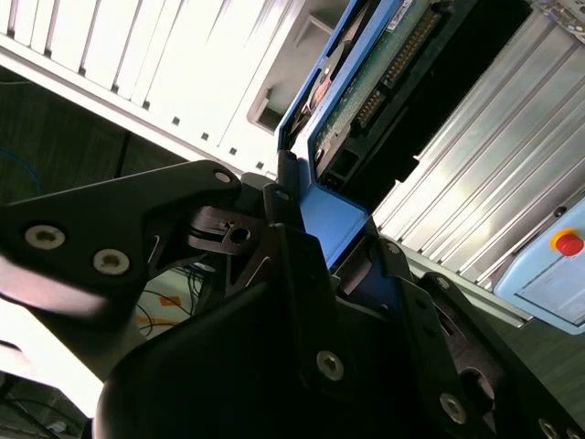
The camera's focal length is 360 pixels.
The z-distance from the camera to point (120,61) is 16.5 in.
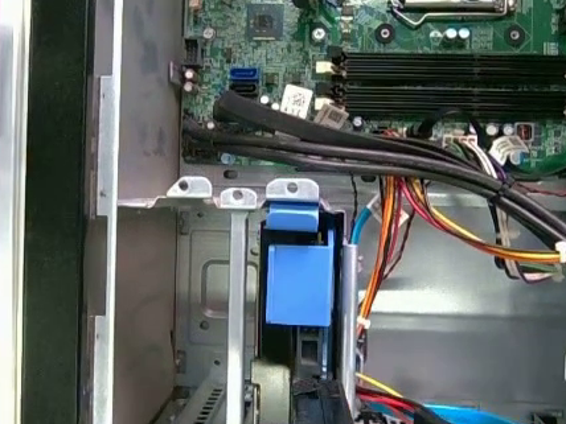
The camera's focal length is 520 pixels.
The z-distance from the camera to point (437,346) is 12.8 in.
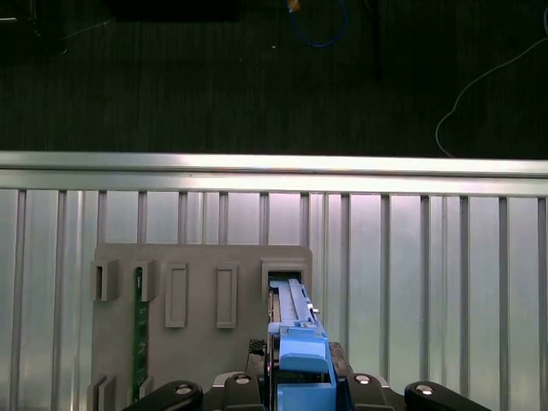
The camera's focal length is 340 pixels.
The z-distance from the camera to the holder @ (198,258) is 12.5 in.
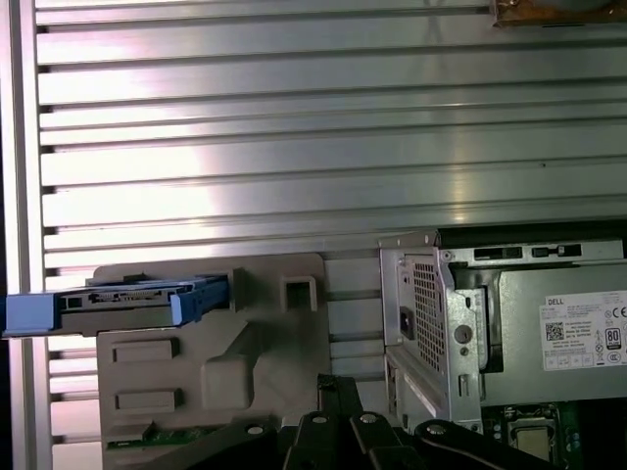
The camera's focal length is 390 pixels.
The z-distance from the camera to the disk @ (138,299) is 8.5 in.
